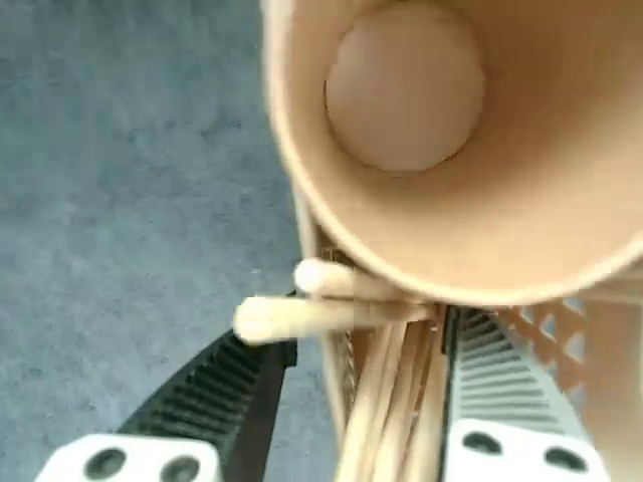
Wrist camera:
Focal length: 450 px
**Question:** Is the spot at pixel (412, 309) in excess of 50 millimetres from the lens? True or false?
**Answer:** True

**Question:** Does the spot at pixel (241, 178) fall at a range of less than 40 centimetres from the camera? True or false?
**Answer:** True

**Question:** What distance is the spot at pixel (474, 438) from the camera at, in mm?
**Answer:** 77 millimetres

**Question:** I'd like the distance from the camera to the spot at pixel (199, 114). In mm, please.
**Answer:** 254 millimetres

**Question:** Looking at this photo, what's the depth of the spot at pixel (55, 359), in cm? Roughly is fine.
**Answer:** 28 centimetres

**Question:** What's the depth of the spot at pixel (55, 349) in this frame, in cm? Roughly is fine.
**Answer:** 28 centimetres

